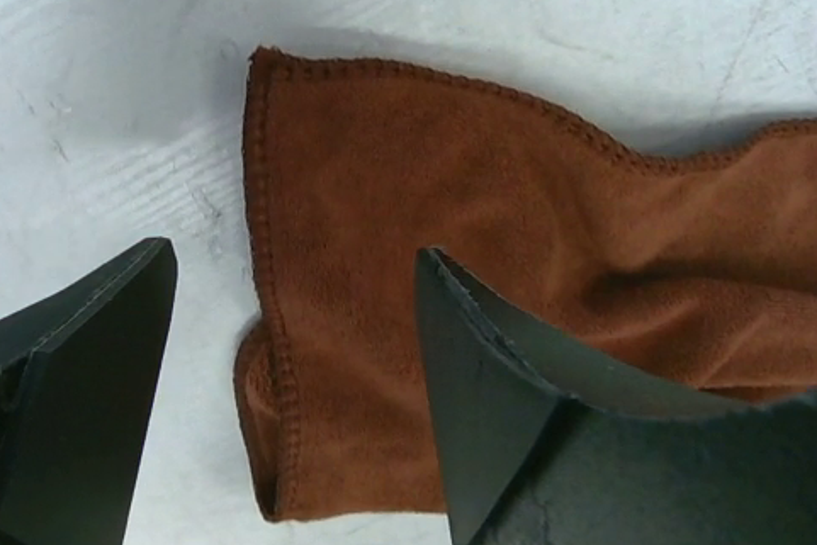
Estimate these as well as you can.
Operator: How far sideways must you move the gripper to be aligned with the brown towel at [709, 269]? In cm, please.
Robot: right: 13.6 centimeters
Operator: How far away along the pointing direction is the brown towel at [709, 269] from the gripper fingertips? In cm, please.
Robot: 3.8 centimeters
